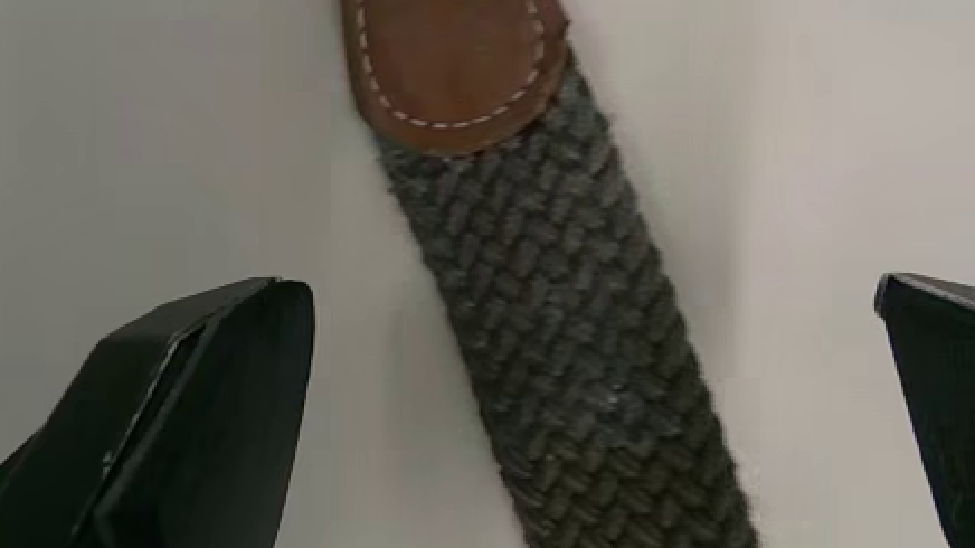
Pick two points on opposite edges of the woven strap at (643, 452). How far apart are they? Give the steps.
Actual size ≈ 2.9 cm
Opposite edges: (515, 498), (718, 426)
Size in the image = sqrt((718 - 515)^2 + (498 - 426)^2) = 215 px
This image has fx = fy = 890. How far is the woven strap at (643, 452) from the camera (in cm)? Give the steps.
Distance from the camera = focal length * actual size / size in the image = 890 * 2.9 / 215 = 12.0 cm
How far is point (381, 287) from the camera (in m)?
0.122
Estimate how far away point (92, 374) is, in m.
0.067
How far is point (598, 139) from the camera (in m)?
0.126
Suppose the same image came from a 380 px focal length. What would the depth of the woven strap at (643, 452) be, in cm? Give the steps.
Distance from the camera = focal length * actual size / size in the image = 380 * 2.9 / 215 = 5.1 cm
